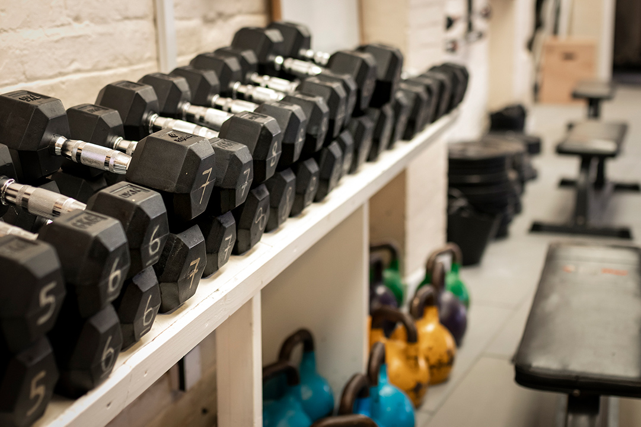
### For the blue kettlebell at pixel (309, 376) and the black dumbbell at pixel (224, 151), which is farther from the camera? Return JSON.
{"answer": "blue kettlebell"}

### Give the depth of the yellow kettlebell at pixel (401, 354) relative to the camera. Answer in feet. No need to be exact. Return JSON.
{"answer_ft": 7}

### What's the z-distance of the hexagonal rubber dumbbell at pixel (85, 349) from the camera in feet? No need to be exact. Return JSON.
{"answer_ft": 4}

